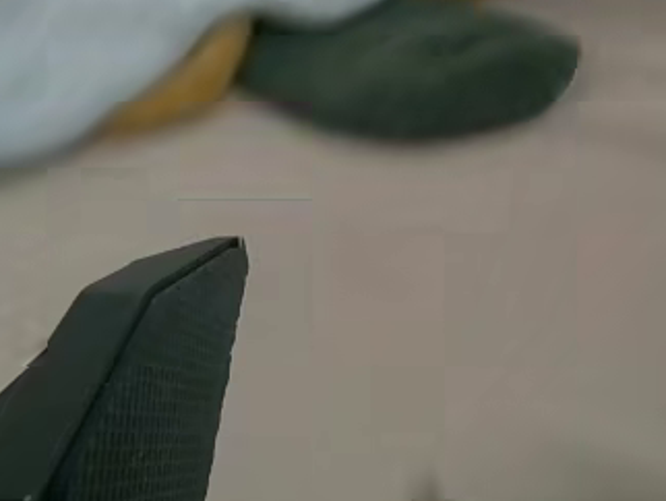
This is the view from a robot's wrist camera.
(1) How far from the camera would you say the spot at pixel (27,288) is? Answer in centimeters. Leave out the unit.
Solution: 16.5
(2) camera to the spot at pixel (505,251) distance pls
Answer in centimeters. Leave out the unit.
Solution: 15.7
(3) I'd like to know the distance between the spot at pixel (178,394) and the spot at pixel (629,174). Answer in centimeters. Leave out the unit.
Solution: 12.3
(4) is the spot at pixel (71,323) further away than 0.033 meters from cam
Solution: yes
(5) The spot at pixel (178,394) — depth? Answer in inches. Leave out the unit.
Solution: 3.2
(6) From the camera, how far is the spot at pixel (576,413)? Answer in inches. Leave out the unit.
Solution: 4.9
